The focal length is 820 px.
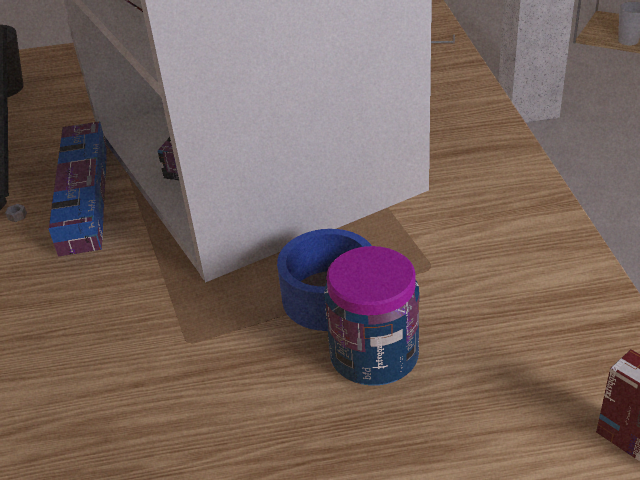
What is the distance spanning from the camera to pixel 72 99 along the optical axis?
1156 millimetres

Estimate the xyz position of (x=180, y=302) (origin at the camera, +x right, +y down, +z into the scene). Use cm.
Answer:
(-13.7, 6.1, 81.0)

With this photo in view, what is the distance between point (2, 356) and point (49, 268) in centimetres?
12.5

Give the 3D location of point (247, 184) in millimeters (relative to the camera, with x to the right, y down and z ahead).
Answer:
(-70, -53, 792)

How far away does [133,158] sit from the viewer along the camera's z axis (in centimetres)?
99.7

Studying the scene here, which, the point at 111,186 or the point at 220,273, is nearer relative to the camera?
the point at 220,273

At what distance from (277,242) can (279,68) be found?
192mm

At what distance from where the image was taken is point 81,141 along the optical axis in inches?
38.93

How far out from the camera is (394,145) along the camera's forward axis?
33.97 inches

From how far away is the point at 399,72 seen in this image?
814 millimetres

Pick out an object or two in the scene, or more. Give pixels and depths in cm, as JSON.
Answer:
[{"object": "jar", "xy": [372, 315], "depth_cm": 65.7}, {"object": "box", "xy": [79, 190], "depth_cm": 90.7}]

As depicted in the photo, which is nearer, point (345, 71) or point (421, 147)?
point (345, 71)

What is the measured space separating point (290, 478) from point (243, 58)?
35.5cm

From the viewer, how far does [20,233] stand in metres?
0.919

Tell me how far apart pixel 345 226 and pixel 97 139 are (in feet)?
1.084

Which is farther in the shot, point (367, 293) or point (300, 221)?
point (300, 221)

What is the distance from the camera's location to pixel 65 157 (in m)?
0.963

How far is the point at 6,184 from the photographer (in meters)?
0.960
